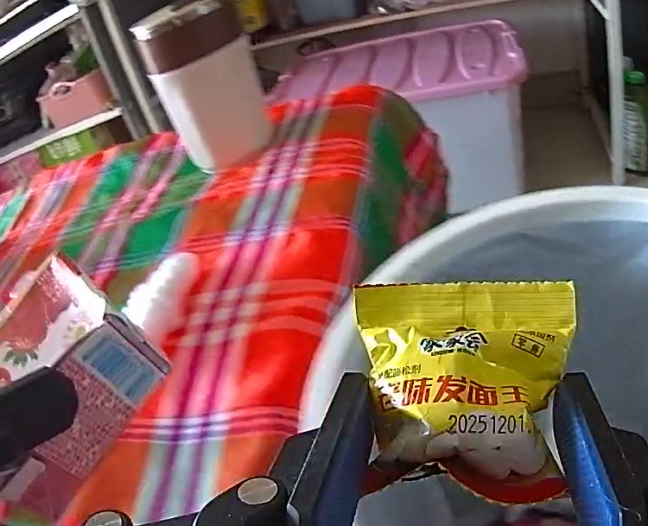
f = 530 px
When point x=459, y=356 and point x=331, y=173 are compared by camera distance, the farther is point x=331, y=173.
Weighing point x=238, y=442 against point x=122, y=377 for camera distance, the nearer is point x=122, y=377.
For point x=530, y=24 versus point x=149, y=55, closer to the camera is point x=149, y=55.
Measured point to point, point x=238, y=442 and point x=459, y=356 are 14.0cm apart.
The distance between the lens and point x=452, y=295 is 12.0cm.
